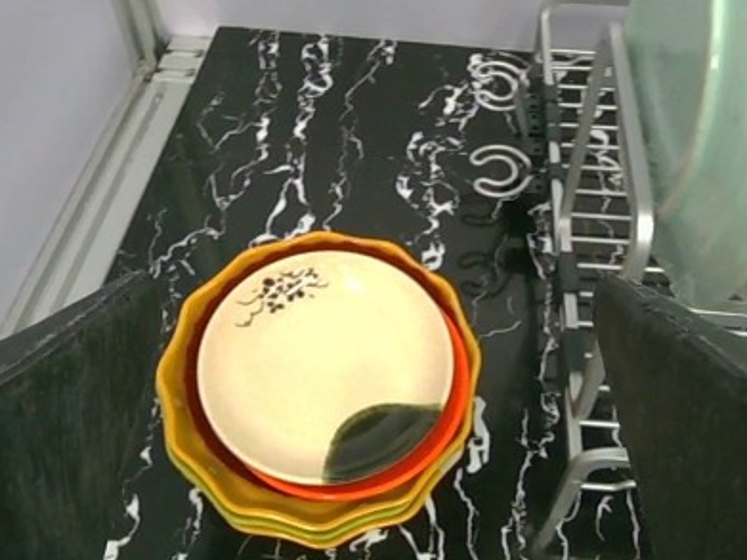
<question>Can the hand, opened 7.7 centimetres, get around the cream round plate near (323, 352)? (Y/N)</question>
<answer>N.</answer>
<question>Please estimate how far the cream round plate near (323, 352) lies from the pale mint green plate near (726, 23). Reply in plain English.</question>
<answer>Roughly 30.2 centimetres in a straight line.</answer>
<question>Compute the depth of the pale mint green plate near (726, 23) in camera coordinates. Reply in plain English.</question>
<answer>I'd say 25.8 centimetres.</answer>
